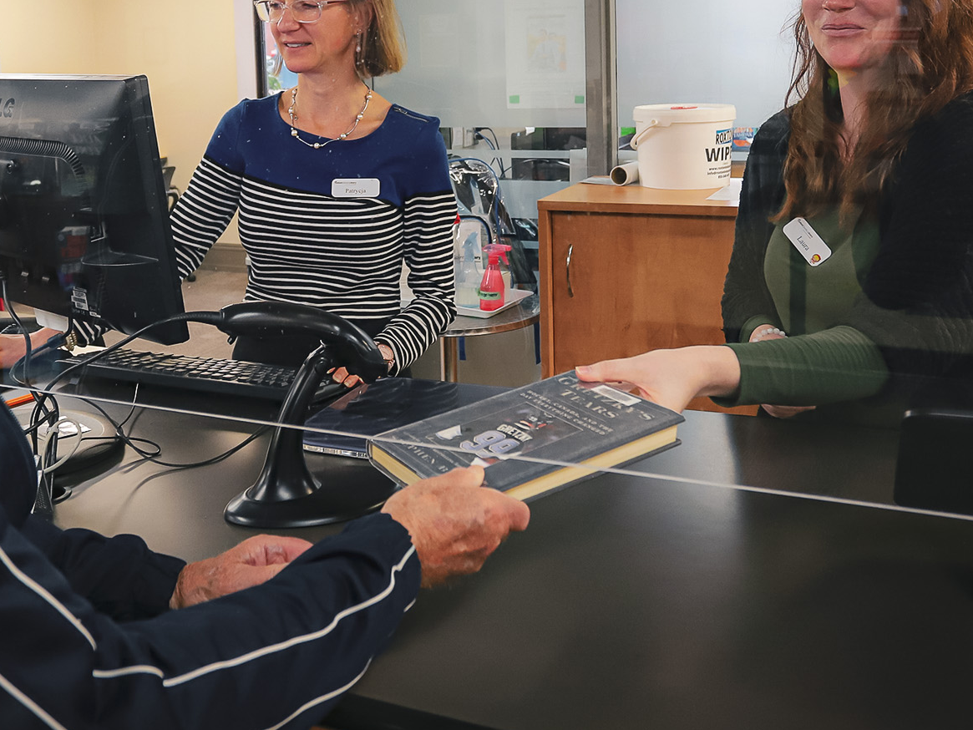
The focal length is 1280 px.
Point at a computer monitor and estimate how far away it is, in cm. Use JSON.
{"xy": [51, 198], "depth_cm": 150.8}
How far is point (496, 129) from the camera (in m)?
1.72
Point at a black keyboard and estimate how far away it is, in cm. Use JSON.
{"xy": [195, 372], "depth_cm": 163.8}
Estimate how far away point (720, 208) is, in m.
1.57
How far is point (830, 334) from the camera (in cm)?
156.6
